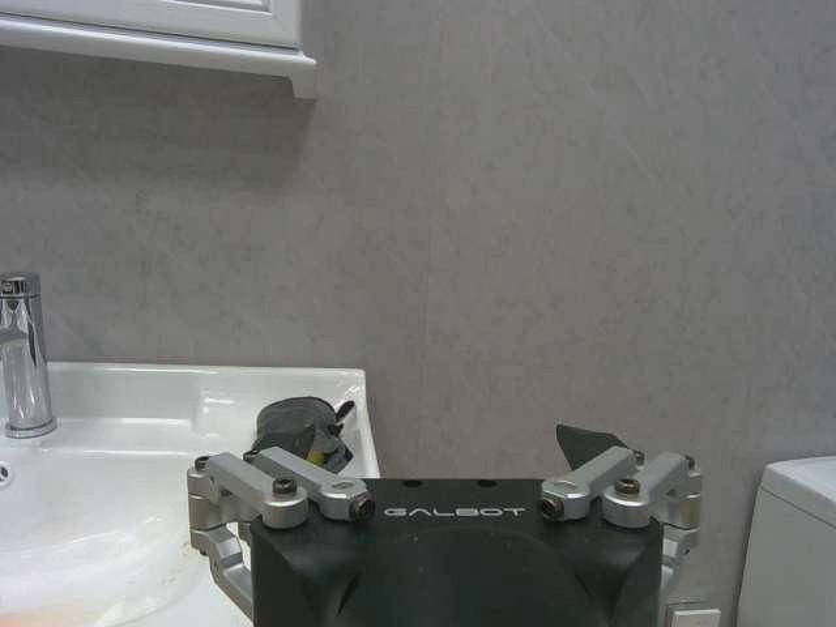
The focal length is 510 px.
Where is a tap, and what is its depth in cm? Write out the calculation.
Position in the image: (21, 320)
Endpoints: (20, 272), (31, 436)
Size in the image = √((31 − 20)² + (436 − 272)²) = 164 px
True size ≈ 19.5 cm
Depth = focal length × true size / size in the image = 510 × 19.5 / 164 = 60.6 cm
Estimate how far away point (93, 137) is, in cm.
63.8
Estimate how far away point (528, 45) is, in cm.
70.9
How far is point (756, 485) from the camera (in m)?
0.872
